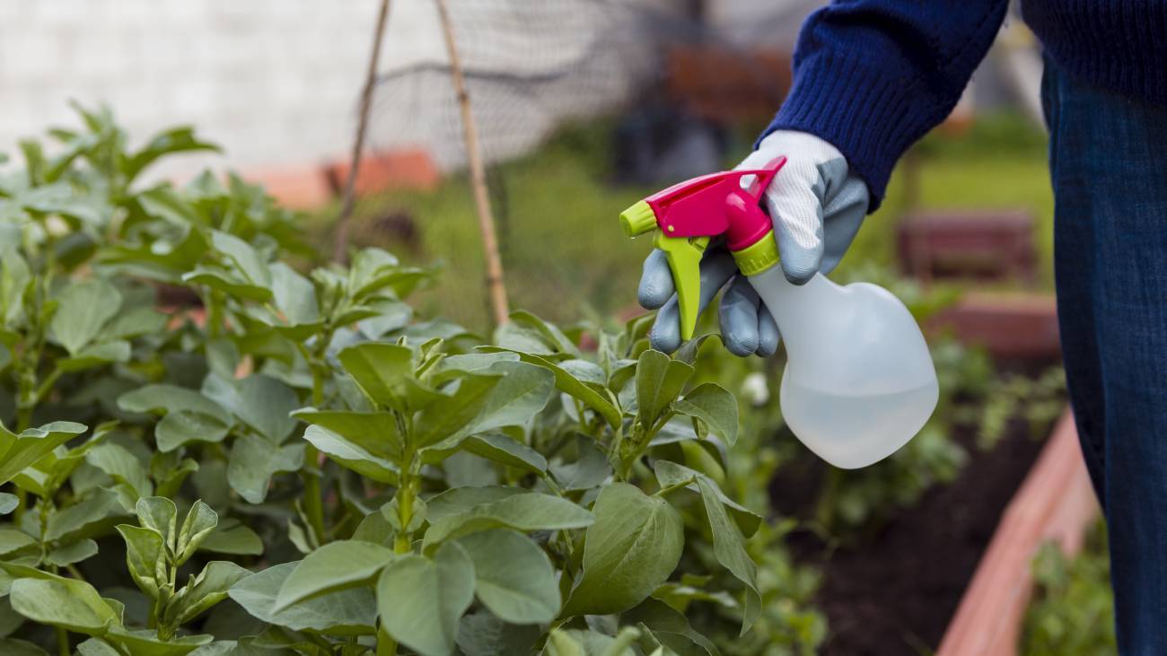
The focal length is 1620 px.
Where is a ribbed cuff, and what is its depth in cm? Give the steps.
Pixel: (855, 113)
Edges: (794, 78), (909, 144)
Span in pixels = sqrt((909 - 794)**2 + (144 - 78)**2) = 133 px
Real span ~ 8.3 cm
Distance = focal length * real span / span in pixels = 1620 * 8.3 / 133 = 101.1 cm
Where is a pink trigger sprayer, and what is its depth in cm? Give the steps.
Pixel: (816, 321)
Edges: (671, 188), (911, 435)
Span in pixels = sqrt((911 - 671)**2 + (435 - 188)**2) = 344 px
Real span ~ 20.1 cm
Distance = focal length * real span / span in pixels = 1620 * 20.1 / 344 = 94.7 cm
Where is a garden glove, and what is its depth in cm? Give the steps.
Pixel: (798, 232)
Edges: (665, 352), (845, 160)
Span in pixels = sqrt((845 - 665)**2 + (352 - 160)**2) = 263 px
Real span ~ 15.4 cm
Distance = focal length * real span / span in pixels = 1620 * 15.4 / 263 = 94.9 cm
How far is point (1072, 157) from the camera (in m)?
1.018
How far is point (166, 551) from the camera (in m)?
0.831
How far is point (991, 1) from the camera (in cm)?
106.2
